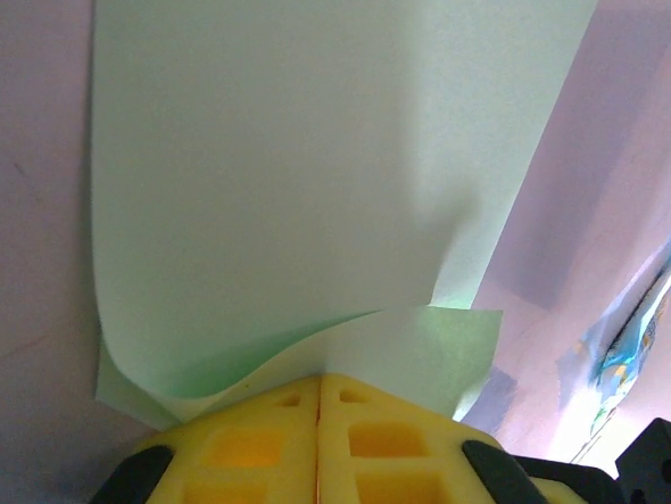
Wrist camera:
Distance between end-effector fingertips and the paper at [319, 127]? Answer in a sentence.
The gap from the gripper tips to the paper at [319, 127] is around 0.057 meters.
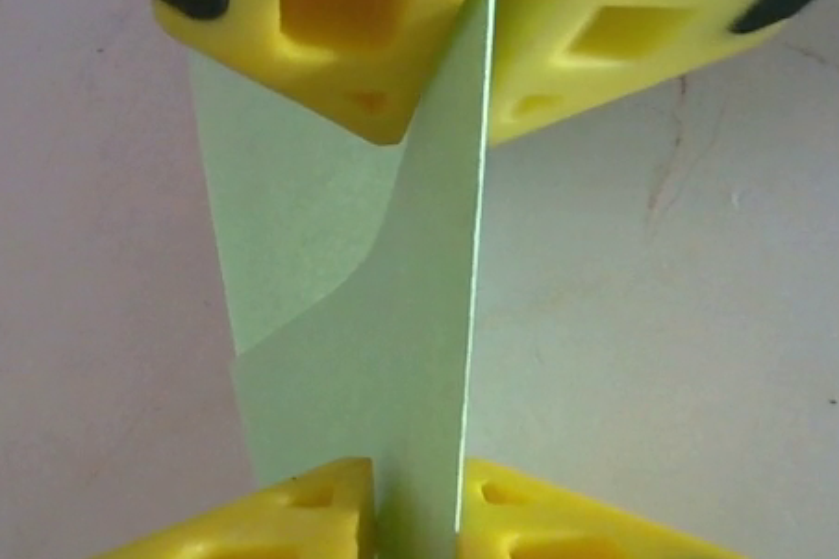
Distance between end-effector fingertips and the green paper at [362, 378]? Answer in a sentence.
The gap from the gripper tips to the green paper at [362, 378] is around 0.032 meters.
